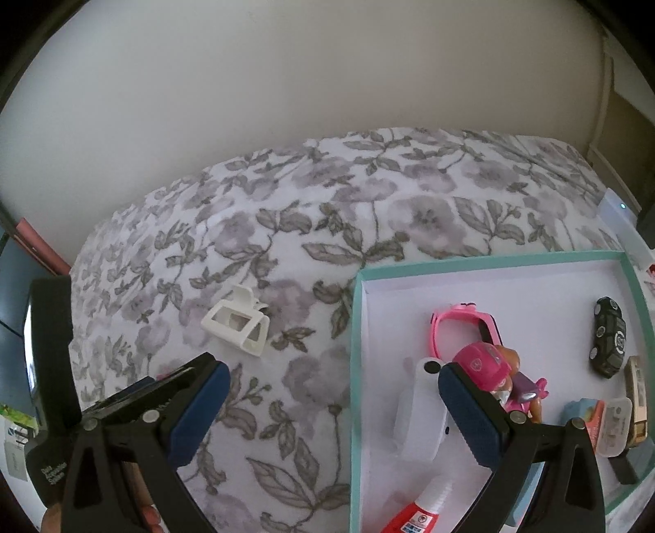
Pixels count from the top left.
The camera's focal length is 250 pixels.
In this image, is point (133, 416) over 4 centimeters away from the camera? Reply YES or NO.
YES.
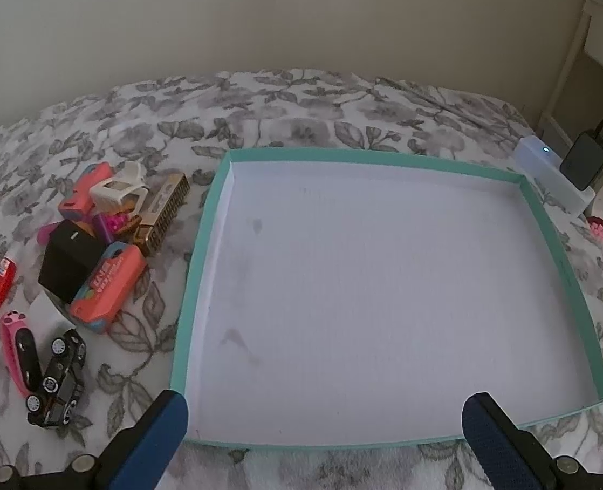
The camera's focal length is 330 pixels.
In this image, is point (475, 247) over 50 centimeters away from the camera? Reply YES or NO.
NO.
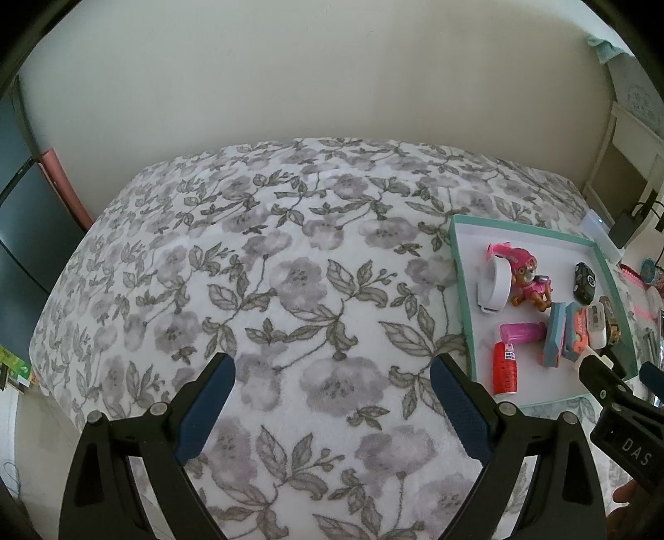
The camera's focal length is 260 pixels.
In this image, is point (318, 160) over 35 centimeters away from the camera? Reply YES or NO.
YES.
